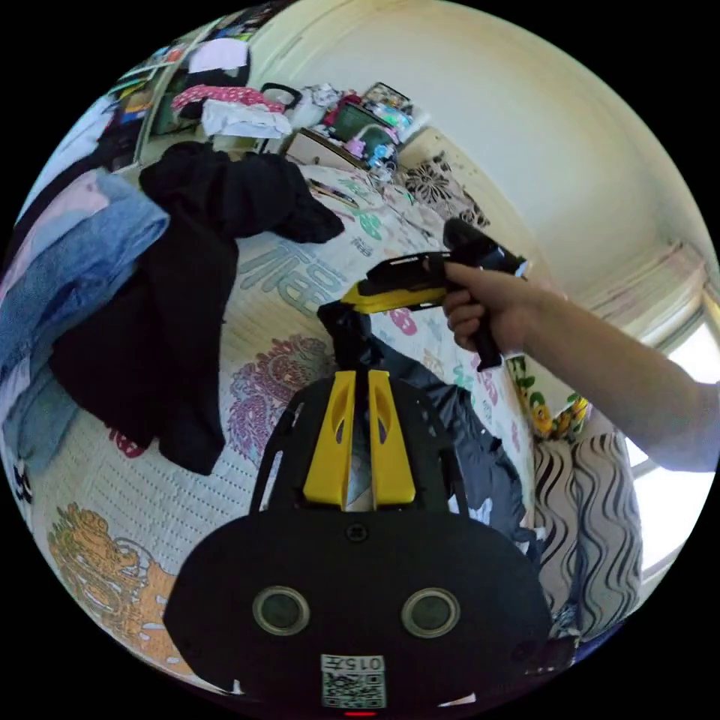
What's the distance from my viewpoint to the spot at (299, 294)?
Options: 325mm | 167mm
325mm
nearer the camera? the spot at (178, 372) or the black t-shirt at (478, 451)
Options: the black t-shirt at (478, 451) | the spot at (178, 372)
the spot at (178, 372)
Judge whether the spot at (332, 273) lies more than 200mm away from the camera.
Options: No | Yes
Yes
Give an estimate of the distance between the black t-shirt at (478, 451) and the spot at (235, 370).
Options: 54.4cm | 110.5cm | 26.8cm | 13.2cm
54.4cm
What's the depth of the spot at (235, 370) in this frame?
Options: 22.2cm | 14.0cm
22.2cm
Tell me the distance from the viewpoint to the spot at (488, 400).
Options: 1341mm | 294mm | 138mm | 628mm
628mm
